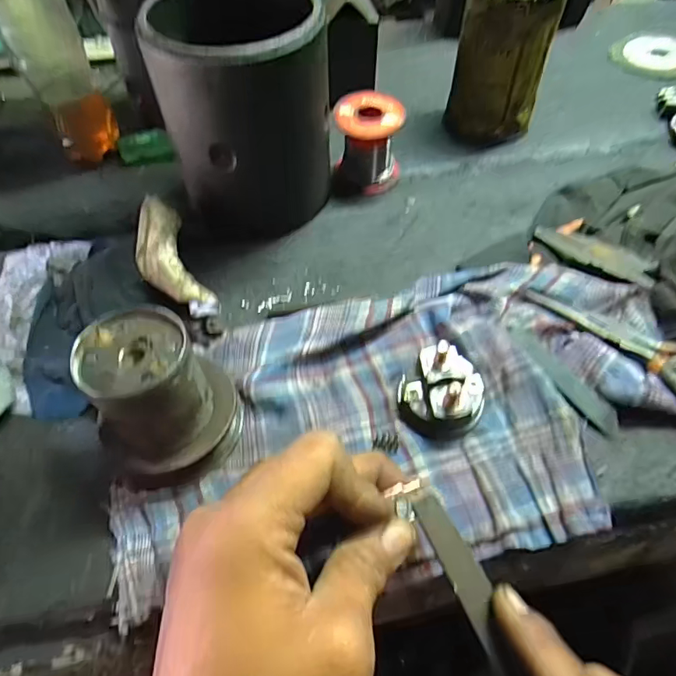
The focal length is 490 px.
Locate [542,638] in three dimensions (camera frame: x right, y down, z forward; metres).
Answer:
(0.078, 0.115, 0.188)

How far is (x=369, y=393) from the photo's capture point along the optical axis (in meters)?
0.28

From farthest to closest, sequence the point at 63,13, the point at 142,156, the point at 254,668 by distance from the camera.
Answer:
the point at 142,156 → the point at 63,13 → the point at 254,668

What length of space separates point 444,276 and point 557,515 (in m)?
0.16

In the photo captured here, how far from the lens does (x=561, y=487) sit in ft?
0.81

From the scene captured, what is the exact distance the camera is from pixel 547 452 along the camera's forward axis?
10.21 inches

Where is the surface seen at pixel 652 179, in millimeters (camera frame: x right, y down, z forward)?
(253, -128, 397)

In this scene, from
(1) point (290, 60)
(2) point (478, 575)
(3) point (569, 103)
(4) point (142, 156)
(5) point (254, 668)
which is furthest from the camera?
(3) point (569, 103)

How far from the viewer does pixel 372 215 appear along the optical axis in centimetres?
38.1

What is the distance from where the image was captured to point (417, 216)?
380mm

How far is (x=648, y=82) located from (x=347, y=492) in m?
0.54

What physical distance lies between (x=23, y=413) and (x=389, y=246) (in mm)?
261

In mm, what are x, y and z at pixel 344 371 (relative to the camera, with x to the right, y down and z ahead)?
(4, 20, 296)

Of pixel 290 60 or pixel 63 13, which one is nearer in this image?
pixel 290 60

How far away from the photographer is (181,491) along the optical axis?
0.26 m

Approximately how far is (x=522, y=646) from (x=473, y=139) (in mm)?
384

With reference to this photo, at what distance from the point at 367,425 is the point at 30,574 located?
0.18m

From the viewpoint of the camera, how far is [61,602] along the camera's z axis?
234 mm

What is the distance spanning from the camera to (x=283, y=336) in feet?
1.01

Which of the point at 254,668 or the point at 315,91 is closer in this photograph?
the point at 254,668

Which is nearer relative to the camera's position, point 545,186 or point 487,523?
point 487,523

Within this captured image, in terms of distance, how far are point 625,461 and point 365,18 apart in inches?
15.41

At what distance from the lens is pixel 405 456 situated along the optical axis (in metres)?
0.26
